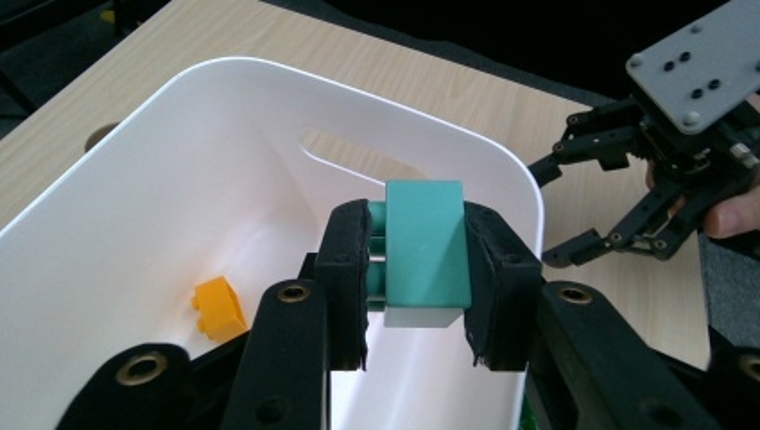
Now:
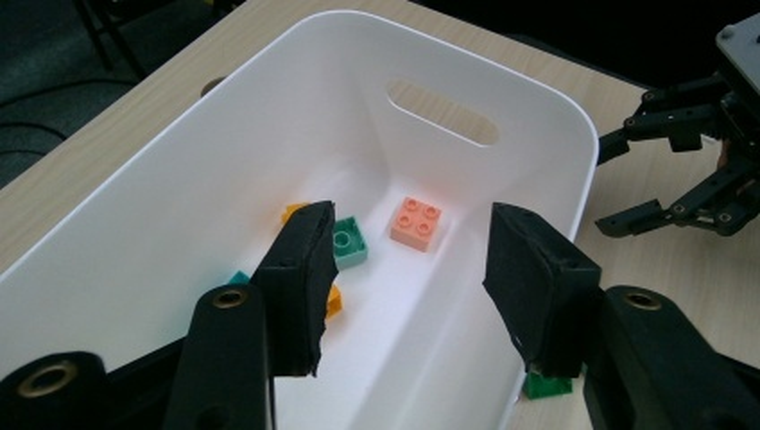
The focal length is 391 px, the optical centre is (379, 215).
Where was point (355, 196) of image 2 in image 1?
[281, 253]
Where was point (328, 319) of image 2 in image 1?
hidden
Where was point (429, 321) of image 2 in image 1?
[377, 393]
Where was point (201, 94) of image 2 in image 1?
[85, 148]
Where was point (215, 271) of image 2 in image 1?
hidden
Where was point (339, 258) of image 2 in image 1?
hidden
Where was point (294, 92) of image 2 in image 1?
[184, 156]
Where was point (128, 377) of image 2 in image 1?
on the gripper
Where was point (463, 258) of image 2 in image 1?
hidden
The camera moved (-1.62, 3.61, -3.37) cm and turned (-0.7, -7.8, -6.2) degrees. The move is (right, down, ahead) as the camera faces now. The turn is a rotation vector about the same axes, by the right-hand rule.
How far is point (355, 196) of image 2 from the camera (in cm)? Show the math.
Same point in image 1: (281, 253)
Lens distortion: small
With the camera's turn undone = (281, 253) rotated by (0.7, 7.8, 6.2) degrees = (333, 240)
Disparity in y = 240 - 196 = 44 px
Pixels from centre = 240 - 215 = 25 px
Depth = (focal length · move down - pixels from centre · move ahead) / disparity = (391 · 3.61 - 25 · (-3.37)) / 44 = (1411.51 - (-84.25)) / 44 = 1495.76 / 44 = 34.0 cm
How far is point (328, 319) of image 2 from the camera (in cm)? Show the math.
Same point in image 1: hidden, so can't triangulate
Depth ≈ 28.5 cm
